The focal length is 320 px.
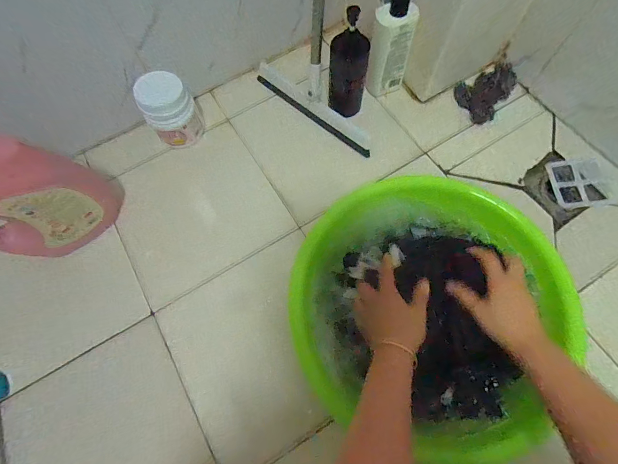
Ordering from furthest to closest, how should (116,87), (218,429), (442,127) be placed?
(442,127) → (116,87) → (218,429)

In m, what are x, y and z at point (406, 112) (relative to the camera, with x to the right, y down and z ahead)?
(0.209, -0.256, 0.684)

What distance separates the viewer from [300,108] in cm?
68.8

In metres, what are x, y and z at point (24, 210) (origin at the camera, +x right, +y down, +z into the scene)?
(-0.412, -0.031, 0.463)

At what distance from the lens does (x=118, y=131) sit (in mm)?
638

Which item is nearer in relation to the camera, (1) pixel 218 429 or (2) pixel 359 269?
(2) pixel 359 269

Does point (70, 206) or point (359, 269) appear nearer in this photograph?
point (359, 269)

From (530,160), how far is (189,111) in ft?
2.26

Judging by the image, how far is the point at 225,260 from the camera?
0.61 meters

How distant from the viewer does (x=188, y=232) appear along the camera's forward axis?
24.45 inches

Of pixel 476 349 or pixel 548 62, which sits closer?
pixel 476 349

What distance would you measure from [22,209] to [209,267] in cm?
28.5

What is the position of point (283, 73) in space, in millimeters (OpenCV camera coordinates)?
(-57, -353, 709)

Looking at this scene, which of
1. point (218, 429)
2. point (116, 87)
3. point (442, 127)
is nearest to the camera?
point (218, 429)

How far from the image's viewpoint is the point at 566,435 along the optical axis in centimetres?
29.0

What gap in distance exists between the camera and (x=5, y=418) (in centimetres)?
50.2

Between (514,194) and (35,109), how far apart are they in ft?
2.85

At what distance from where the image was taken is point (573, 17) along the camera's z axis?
56.1cm

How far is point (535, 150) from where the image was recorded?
649mm

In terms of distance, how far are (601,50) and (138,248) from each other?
2.926ft

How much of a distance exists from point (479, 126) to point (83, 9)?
733 millimetres

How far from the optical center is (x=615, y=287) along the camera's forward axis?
1.795ft

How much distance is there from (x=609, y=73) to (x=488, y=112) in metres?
0.19
